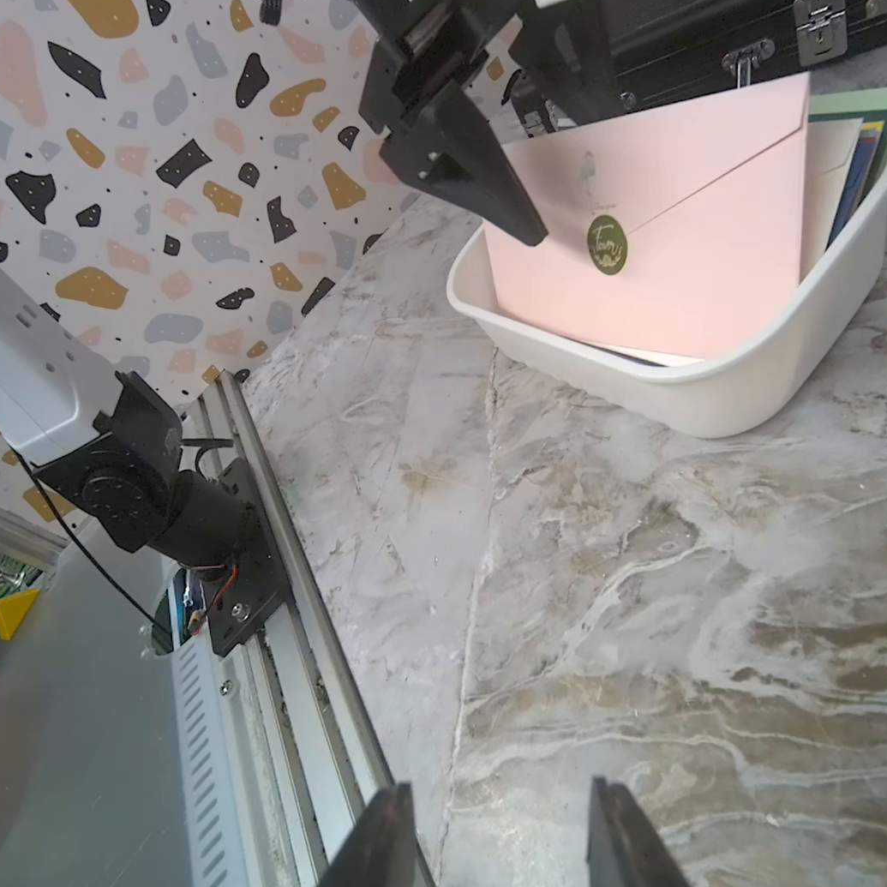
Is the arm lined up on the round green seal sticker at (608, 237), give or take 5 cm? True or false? False
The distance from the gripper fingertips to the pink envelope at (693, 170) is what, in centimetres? 27.2 cm
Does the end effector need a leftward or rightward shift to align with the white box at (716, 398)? Right
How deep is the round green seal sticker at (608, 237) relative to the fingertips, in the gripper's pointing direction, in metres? 0.283 m
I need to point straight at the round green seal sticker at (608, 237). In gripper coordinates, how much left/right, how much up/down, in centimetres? 5.6 cm right and 6.0 cm up
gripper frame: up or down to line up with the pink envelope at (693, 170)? Up
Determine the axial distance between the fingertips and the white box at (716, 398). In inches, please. 7.2 in
